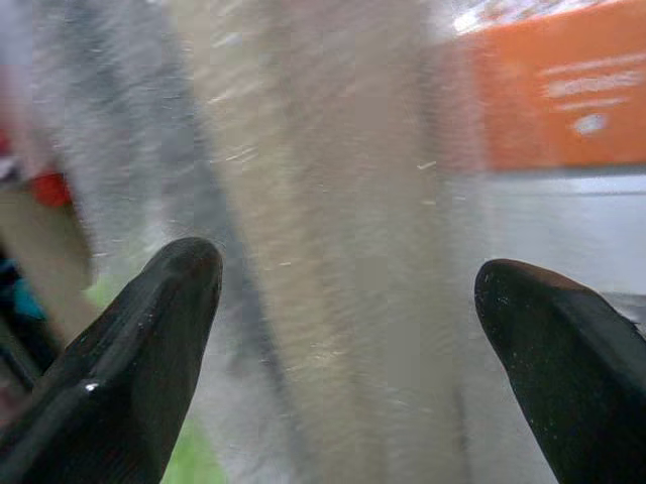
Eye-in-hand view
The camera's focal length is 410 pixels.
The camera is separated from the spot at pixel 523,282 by 8 cm.
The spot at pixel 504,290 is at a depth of 9 cm.
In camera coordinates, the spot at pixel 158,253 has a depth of 9 cm.
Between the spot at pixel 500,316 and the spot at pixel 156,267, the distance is 7 cm.
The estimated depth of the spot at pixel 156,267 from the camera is 8 cm.
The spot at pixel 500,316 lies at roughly 9 cm from the camera.
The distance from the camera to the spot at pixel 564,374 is 7 cm.
